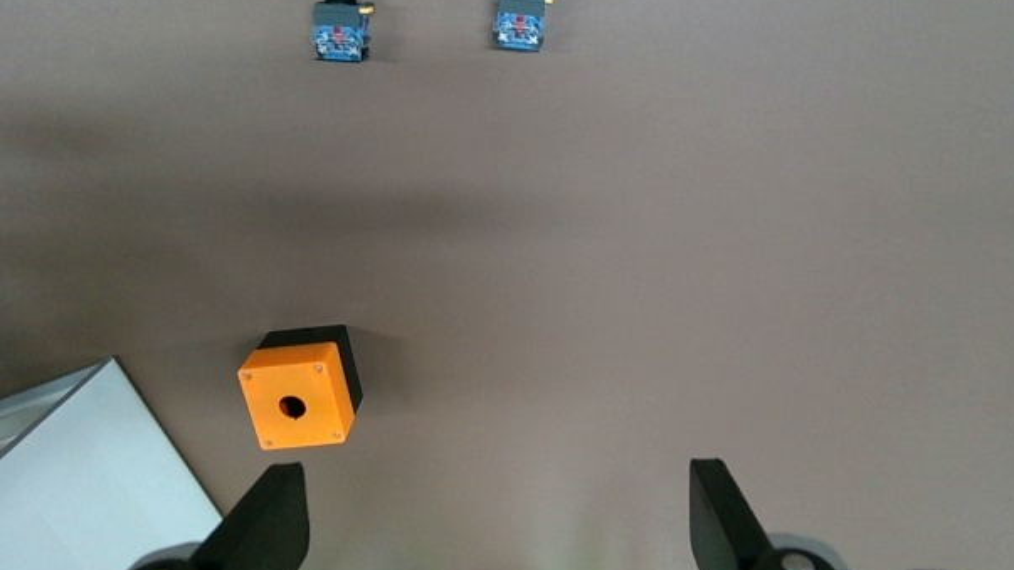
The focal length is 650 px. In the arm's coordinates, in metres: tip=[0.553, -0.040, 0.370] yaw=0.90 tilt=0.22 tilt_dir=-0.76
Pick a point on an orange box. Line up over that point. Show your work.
Orange box: at (300, 387)
Spot straight below the gripper: (532, 154)
Gap right in the image: about -0.188 m
Gap up in the image: about -0.175 m
Image right, in the arm's axes = (cos(yaw), sin(yaw)) = (cos(0.90), sin(0.90)) = (0.622, 0.783)
Image up, in the arm's axes = (-sin(yaw), cos(yaw)) = (-0.783, 0.622)
Move = gap right * image right + gap up * image up = -0.188 * (0.622, 0.783) + (-0.175) * (-0.783, 0.622) = (0.020, -0.256) m
New position = tip + move = (0.553, -0.040) + (0.020, -0.256) = (0.573, -0.296) m
Distance to move = sqrt(0.020^2 + (-0.256)^2) = 0.257 m
Already lined up (within 0.02 m)? 0.257 >= 0.02, so no
